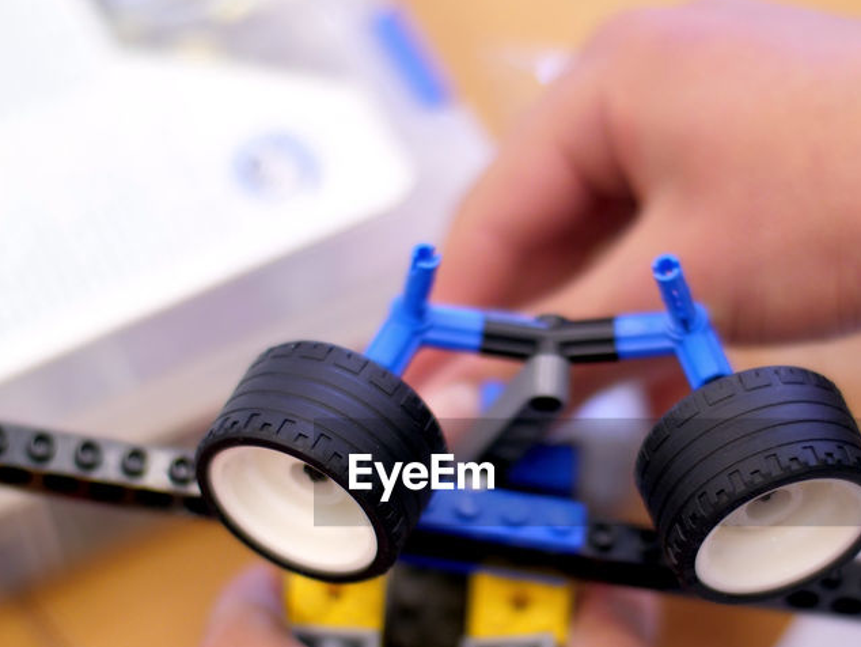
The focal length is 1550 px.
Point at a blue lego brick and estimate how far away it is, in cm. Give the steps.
Position in the image: (509, 519)
Opposite edges: (425, 509), (585, 528)
Size in the image = √((585 - 425)² + (528 - 509)²) = 161 px
True size ≈ 2.9 cm
Distance from the camera = focal length × true size / size in the image = 1550 × 2.9 / 161 = 27.9 cm
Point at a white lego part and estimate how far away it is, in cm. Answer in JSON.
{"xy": [784, 537], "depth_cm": 25.7}
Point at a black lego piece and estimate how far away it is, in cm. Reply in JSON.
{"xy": [76, 466], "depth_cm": 27.8}
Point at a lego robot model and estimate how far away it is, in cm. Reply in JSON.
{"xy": [355, 525], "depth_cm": 25.6}
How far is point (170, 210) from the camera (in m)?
0.37
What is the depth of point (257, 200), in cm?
37.3
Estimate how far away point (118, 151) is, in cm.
37.5
